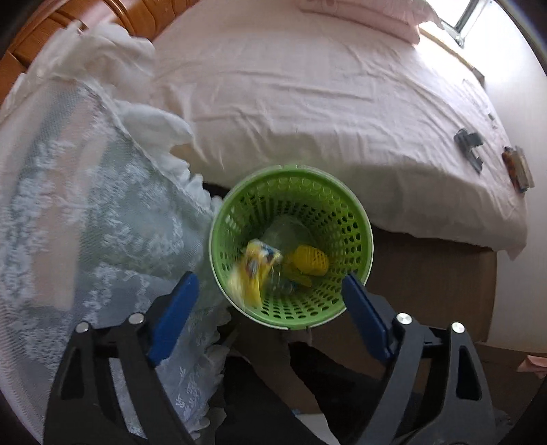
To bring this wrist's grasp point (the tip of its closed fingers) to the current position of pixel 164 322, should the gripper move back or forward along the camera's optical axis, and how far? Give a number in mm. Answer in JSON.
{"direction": "back", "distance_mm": 56}

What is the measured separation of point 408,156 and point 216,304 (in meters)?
0.537

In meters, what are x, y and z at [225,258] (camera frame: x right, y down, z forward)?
(-0.079, 0.063, 0.367)

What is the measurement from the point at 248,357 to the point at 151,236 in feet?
2.592

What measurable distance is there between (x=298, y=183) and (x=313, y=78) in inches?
12.43

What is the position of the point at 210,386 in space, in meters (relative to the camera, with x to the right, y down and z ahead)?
(-0.153, 0.417, 0.402)

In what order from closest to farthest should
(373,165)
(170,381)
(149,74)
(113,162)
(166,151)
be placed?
(113,162) → (166,151) → (170,381) → (373,165) → (149,74)

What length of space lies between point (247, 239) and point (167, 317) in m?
0.434

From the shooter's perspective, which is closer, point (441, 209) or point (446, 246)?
point (441, 209)

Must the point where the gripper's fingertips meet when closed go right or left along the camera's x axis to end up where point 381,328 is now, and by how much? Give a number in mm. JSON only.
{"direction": "right", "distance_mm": 47}

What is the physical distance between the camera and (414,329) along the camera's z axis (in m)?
0.065

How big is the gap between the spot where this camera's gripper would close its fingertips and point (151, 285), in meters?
0.160

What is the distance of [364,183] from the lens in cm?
41.4

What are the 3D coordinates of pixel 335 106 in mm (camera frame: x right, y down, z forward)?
(153, -270, 422)

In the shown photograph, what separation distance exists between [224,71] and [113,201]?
1.599ft

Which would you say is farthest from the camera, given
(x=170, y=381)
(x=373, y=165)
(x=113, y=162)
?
(x=373, y=165)

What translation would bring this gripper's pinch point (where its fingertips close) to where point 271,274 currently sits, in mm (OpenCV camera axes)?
(4, 87, 364)

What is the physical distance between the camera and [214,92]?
421mm

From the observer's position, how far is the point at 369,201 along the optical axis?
1.483 ft

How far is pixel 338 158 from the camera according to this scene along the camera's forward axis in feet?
1.285

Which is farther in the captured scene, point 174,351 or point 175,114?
point 175,114

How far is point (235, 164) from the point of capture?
411mm

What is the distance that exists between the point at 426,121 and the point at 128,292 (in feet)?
2.455

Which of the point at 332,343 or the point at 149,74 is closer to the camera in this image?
the point at 149,74

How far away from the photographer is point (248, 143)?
402 mm

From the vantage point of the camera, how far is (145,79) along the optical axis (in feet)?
1.438

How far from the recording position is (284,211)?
1.564 feet
